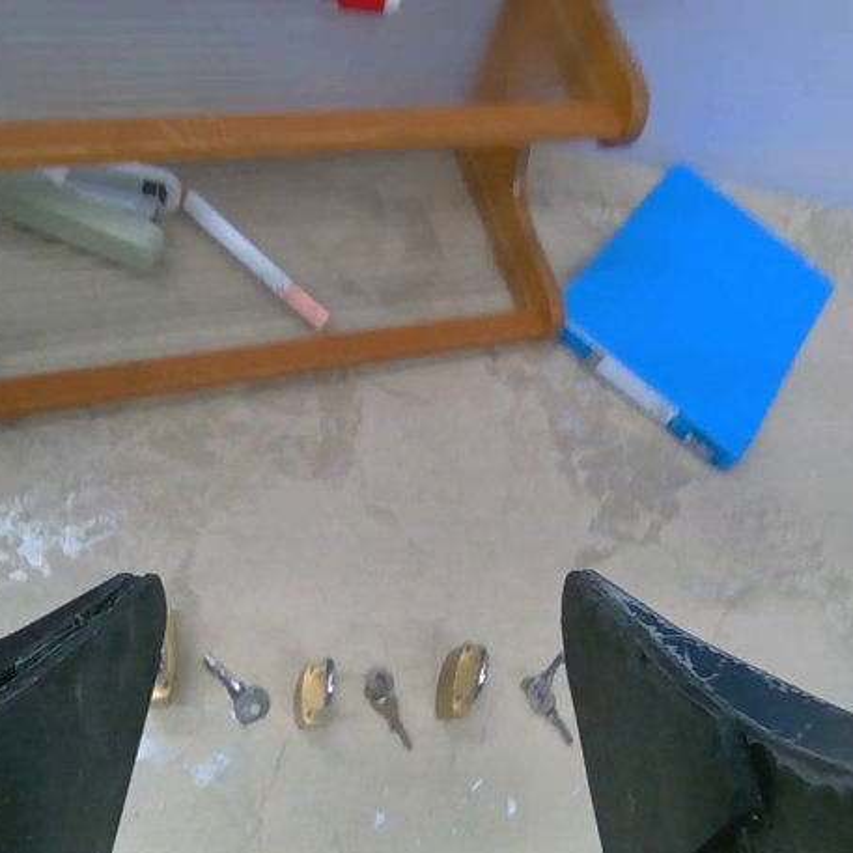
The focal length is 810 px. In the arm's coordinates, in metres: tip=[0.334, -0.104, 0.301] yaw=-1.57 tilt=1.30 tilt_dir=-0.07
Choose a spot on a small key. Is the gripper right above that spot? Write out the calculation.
Small key: pixel (249, 699)
Spot straight below the gripper: (241, 754)
Offset right in the image ≈ 0.001 m
Offset up in the image ≈ 0.027 m
Image right, in the arm's axes = (cos(yaw), sin(yaw)) = (cos(-1.57), sin(-1.57)) = (0.001, -1.000)
Image up, in the arm's axes = (-sin(yaw), cos(yaw)) = (1.000, 0.001)
Move = offset right × image right + offset up × image up = 0.001 × (0.001, -1.000) + 0.027 × (1.000, 0.001) = (0.027, -0.001) m
New position = tip + move = (0.334, -0.104) + (0.027, -0.001) = (0.361, -0.105) m
Distance to move = √(0.027² + (-0.001)²) = 0.027 m
Lined up (within 0.02 m)? 0.027 ≥ 0.02, so no
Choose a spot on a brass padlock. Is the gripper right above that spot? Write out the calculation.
Brass padlock: pixel (463, 672)
Spot straight below the gripper: (241, 754)
Offset right in the image ≈ 0.107 m
Offset up in the image ≈ 0.040 m
Image right, in the arm's axes = (cos(yaw), sin(yaw)) = (cos(-1.57), sin(-1.57)) = (0.001, -1.000)
Image up, in the arm's axes = (-sin(yaw), cos(yaw)) = (1.000, 0.001)
Move = offset right × image right + offset up × image up = 0.107 × (0.001, -1.000) + 0.040 × (1.000, 0.001) = (0.040, -0.107) m
New position = tip + move = (0.334, -0.104) + (0.040, -0.107) = (0.374, -0.211) m
Distance to move = √(0.040² + (-0.107)²) = 0.114 m
Lined up (within 0.02 m)? 0.114 ≥ 0.02, so no
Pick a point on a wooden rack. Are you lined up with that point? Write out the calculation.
Wooden rack: pixel (545, 84)
Spot straight below the gripper: (241, 754)
Offset right in the image ≈ 0.128 m
Offset up in the image ≈ 0.348 m
Image right, in the arm's axes = (cos(yaw), sin(yaw)) = (cos(-1.57), sin(-1.57)) = (0.001, -1.000)
Image up, in the arm's axes = (-sin(yaw), cos(yaw)) = (1.000, 0.001)
Move = offset right × image right + offset up × image up = 0.128 × (0.001, -1.000) + 0.348 × (1.000, 0.001) = (0.348, -0.128) m
New position = tip + move = (0.334, -0.104) + (0.348, -0.128) = (0.682, -0.232) m
Distance to move = √(0.348² + (-0.128)²) = 0.371 m
Lined up (within 0.02 m)? 0.371 ≥ 0.02, so no
